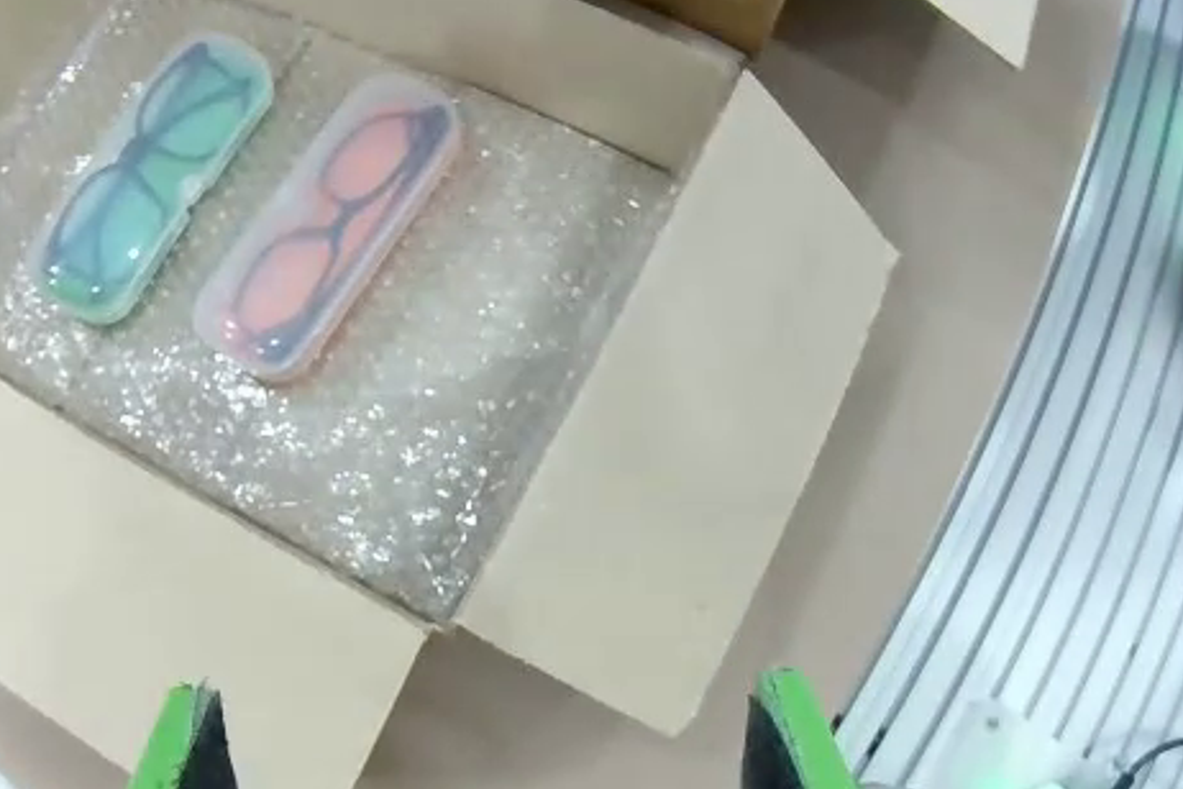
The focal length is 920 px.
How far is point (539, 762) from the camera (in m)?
0.393
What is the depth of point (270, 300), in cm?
43.8
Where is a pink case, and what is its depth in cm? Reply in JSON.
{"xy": [336, 224], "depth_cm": 44.6}
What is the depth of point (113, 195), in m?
0.421
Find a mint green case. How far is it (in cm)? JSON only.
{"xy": [157, 175], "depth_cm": 41.9}
